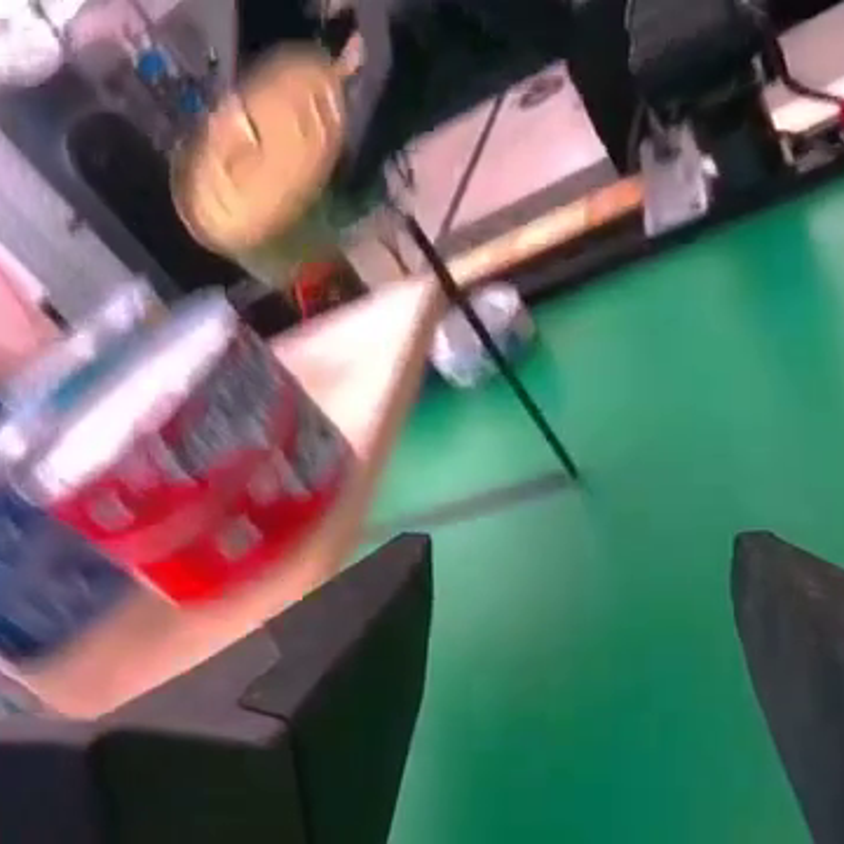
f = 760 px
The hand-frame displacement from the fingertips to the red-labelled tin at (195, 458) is 11 centimetres to the left, 3 centimetres down and 11 centimetres forward.
